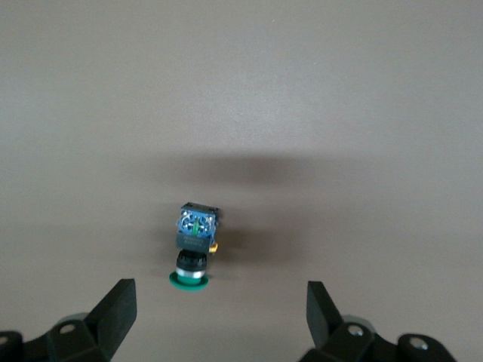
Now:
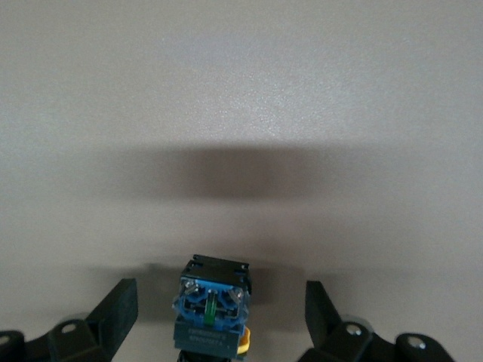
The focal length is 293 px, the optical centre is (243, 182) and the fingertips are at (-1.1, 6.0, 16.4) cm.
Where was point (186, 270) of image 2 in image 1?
[183, 206]
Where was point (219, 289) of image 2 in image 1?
[200, 216]
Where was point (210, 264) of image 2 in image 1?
[197, 206]
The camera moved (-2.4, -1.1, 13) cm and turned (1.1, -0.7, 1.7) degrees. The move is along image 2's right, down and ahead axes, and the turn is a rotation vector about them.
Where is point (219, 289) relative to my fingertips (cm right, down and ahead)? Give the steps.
Match in image 1: (200, 216)
Lens distortion: small
Without the rotation = (200, 216) rotated by (-1.1, 0.7, -1.7) degrees = (205, 223)
Disparity in y = 223 − 289 = -66 px
Pixels from centre = 223 − 182 = 41 px
Depth = (focal length × move down − pixels from centre × move ahead) ÷ disparity = (293 × (-1.1) − 41 × 13) ÷ (-66) = (-322.3 − 533) ÷ (-66) = -855.3 ÷ (-66) = 13.0 cm
Right of the camera = (x − centre x) × depth ÷ focal length = (219 − 243) × 13.0 ÷ 293 = -1.1 cm
Down from the camera = (y − centre y) × depth ÷ focal length = (289 − 182) × 13.0 ÷ 293 = 4.7 cm
From the fingertips = (right, down, depth) − fingertips = (-1.1, 4.7, 13.0) − (-1.1, 6.0, 16.4) = (0.0, -1.3, -3.4) cm
Between the fingers? maybe
